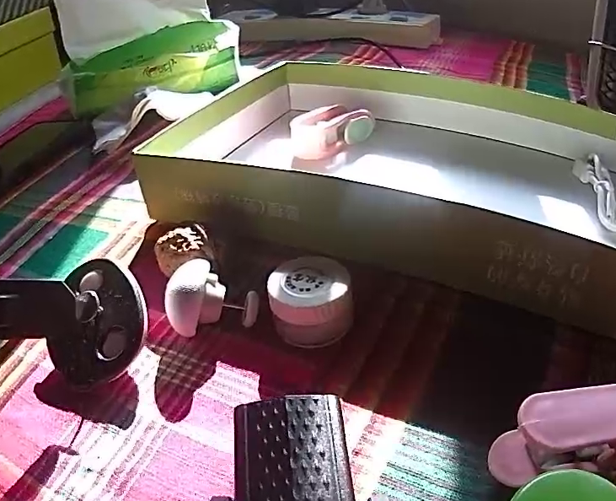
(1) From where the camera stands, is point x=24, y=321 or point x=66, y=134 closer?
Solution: point x=24, y=321
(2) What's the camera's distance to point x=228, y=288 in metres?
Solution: 0.197 m
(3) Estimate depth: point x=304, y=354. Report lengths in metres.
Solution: 0.166 m
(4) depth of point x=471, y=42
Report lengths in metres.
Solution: 0.516 m
